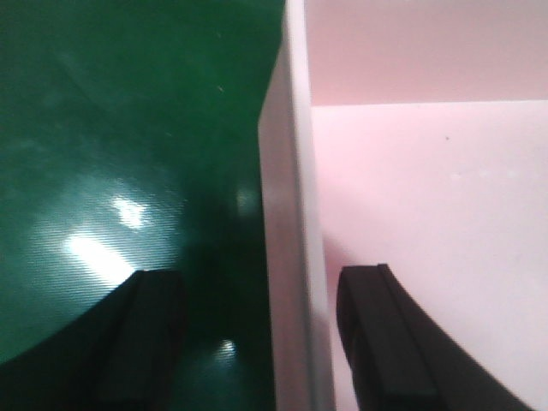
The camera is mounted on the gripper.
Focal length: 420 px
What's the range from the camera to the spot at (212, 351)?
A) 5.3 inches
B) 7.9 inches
B) 7.9 inches
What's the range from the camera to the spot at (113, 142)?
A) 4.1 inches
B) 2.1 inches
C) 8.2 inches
C) 8.2 inches
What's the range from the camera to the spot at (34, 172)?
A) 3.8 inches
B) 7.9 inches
B) 7.9 inches
